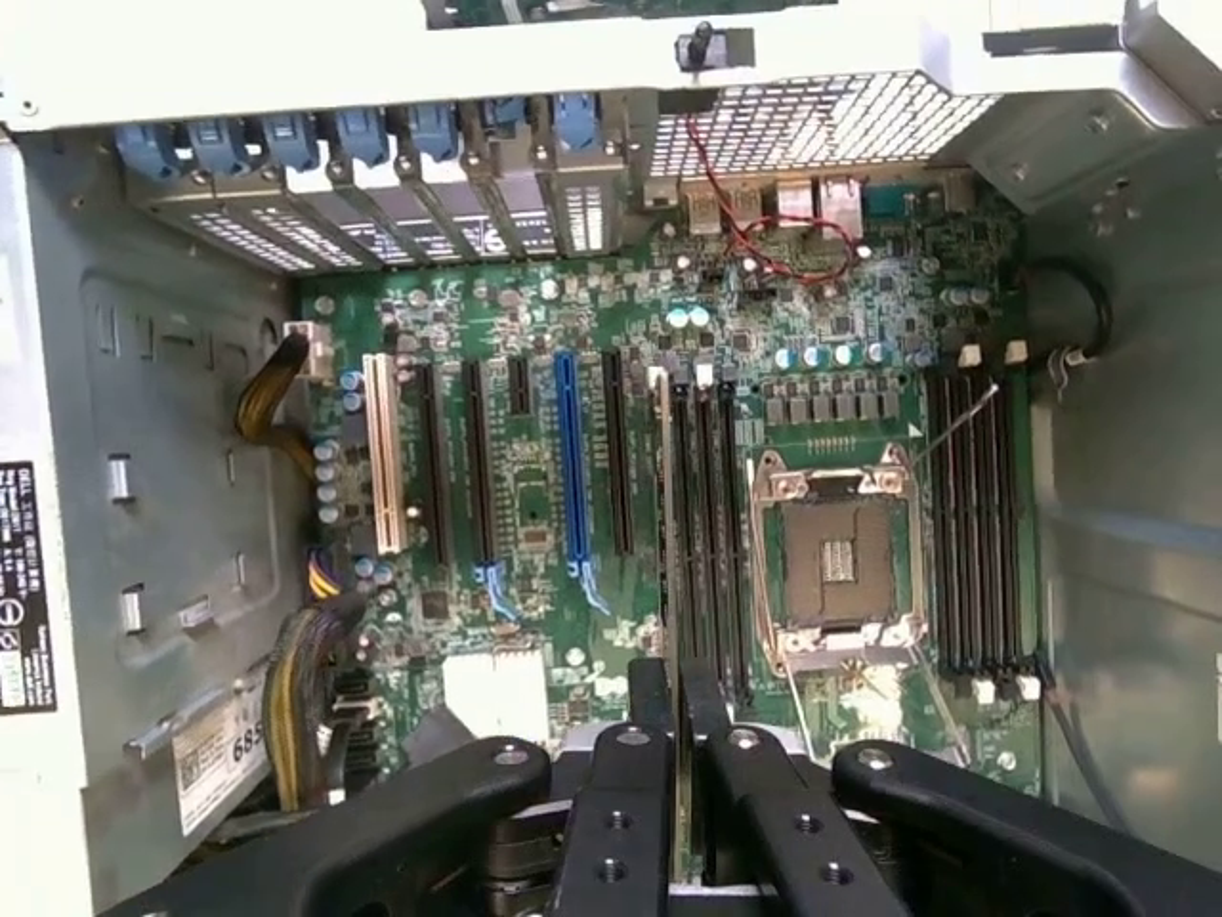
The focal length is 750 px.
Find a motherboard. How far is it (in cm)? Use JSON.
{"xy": [499, 459], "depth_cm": 33.3}
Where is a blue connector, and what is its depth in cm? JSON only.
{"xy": [566, 363], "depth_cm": 32.5}
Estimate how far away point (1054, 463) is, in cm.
32.7
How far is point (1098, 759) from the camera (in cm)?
31.3
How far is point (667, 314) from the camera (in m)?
0.331
